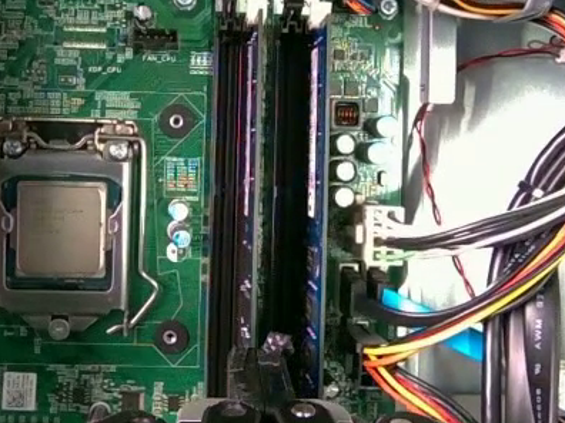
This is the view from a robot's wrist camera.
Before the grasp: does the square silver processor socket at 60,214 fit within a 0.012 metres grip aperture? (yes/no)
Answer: No.
